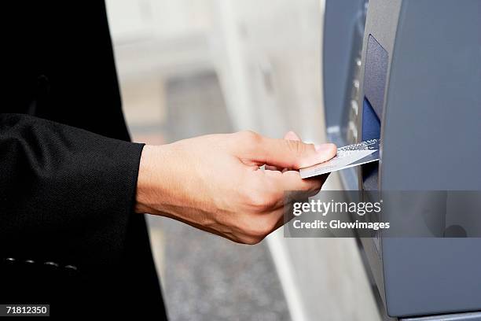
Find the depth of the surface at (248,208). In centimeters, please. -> 85.5 centimeters
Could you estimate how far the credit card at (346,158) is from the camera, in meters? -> 0.804 meters
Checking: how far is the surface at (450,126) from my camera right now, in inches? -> 28.3 inches
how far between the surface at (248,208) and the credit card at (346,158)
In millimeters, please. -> 105 millimeters
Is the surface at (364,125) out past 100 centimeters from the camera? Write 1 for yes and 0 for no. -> 0
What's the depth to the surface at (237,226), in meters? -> 0.873 meters
